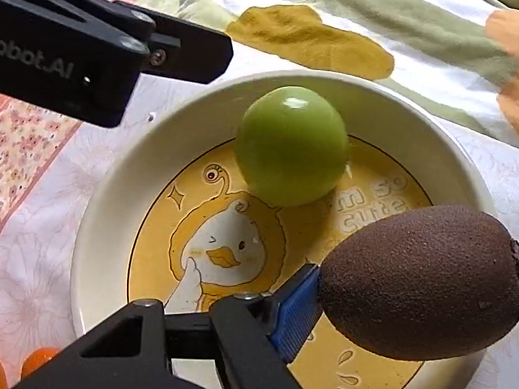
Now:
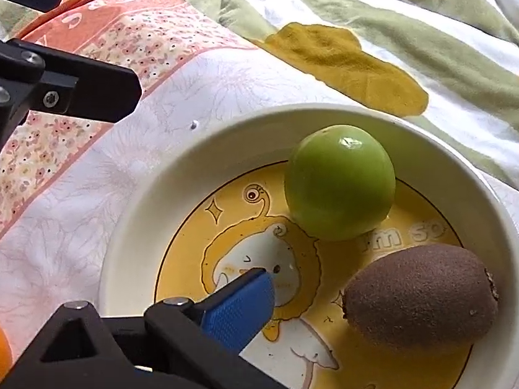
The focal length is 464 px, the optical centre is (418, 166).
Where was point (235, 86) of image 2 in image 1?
hidden
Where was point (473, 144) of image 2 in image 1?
[444, 99]
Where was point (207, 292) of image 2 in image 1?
[179, 279]
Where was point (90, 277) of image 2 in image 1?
[68, 283]
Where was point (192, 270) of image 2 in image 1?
[161, 259]
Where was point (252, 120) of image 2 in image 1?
[203, 99]
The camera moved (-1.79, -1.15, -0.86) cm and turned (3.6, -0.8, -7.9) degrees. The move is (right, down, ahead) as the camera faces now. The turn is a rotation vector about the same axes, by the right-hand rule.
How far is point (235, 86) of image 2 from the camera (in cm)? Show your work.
In image 1: hidden, so can't triangulate
Depth ≈ 30.0 cm
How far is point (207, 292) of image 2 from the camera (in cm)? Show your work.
In image 1: (179, 279)
Lens distortion: too large to triangulate
Depth ≈ 20.8 cm
